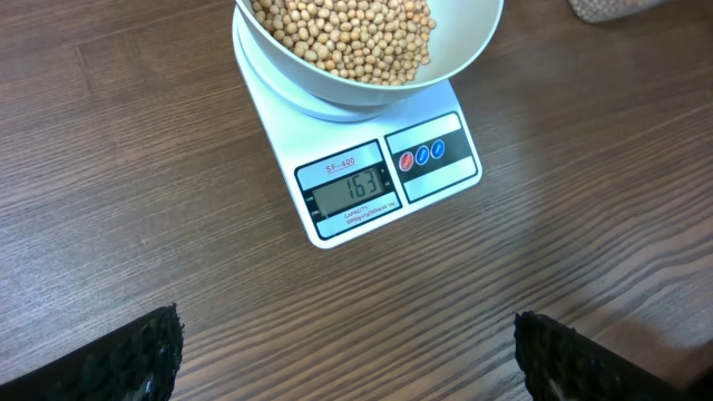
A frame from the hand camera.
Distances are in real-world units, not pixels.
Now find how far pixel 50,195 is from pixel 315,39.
0.202 m
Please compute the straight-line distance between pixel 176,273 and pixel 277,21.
0.180 m
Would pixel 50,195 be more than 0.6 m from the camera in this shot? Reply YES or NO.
NO
